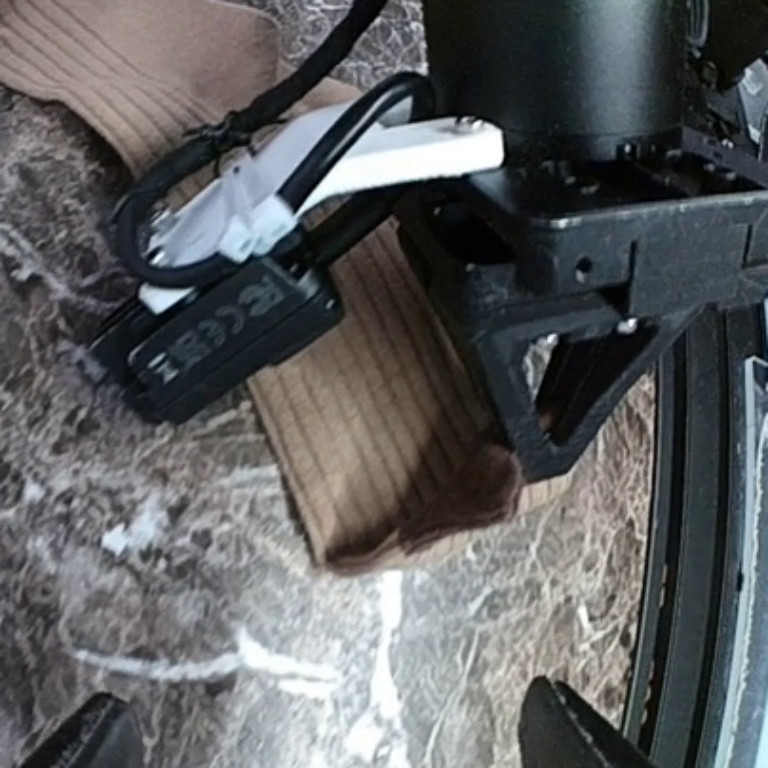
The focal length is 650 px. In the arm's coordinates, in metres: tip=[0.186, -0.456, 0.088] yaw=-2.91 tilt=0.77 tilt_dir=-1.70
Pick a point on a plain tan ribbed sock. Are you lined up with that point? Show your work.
Plain tan ribbed sock: at (377, 419)
Where the gripper would land if lowered straight down: (240, 662)
Offset right in the picture ≈ 0.040 m
Offset up in the picture ≈ 0.069 m
Picture right, in the arm's axes = (cos(yaw), sin(yaw)) = (cos(-2.91), sin(-2.91)) = (-0.973, -0.230)
Picture up, in the arm's axes = (-sin(yaw), cos(yaw)) = (0.230, -0.973)
Move = offset right * picture right + offset up * picture up = 0.040 * (-0.973, -0.230) + 0.069 * (0.230, -0.973) = (-0.023, -0.076) m
Goal = tip + move = (0.186, -0.456) + (-0.023, -0.076) = (0.163, -0.532) m
Length of the move = sqrt((-0.023)^2 + (-0.076)^2) = 0.079 m
Lined up (within 0.02 m)? 0.079 >= 0.02, so no
